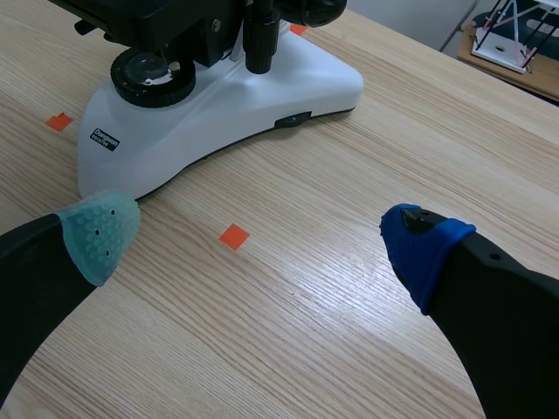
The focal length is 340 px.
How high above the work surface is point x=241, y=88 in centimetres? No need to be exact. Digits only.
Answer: 6
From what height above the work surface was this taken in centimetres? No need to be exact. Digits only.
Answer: 28
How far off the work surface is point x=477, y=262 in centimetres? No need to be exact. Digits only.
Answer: 21
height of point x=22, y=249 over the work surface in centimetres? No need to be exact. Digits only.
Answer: 20
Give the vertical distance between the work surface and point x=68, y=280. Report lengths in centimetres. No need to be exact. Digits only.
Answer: 18
